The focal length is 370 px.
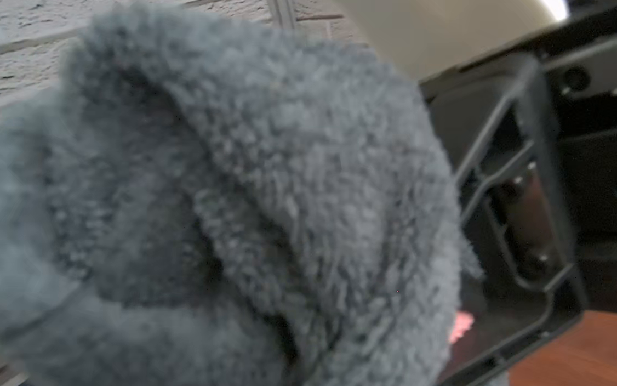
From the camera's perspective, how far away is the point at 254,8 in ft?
2.410

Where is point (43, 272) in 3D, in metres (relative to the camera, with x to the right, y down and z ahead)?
(-0.037, 0.011, 0.060)

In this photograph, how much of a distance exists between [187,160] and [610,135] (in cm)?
7.8

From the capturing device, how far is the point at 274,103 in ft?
0.172

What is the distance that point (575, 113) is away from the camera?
0.071m

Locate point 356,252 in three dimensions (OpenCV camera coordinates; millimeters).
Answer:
(7, 8, 52)

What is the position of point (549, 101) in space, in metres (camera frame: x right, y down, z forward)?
(0.051, -0.018, 0.072)

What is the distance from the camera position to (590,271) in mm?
75

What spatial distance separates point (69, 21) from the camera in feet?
1.761

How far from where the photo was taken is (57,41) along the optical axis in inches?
20.91

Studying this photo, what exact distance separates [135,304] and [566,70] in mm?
89

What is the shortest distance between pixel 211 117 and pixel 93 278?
0.031 metres

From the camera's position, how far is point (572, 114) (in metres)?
0.072

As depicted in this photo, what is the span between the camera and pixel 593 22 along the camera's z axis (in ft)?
0.217

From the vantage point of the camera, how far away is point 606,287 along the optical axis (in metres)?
0.075

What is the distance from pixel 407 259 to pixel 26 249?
0.054m

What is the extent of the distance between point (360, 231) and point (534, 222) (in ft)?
0.150

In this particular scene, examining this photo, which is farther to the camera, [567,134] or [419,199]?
[567,134]
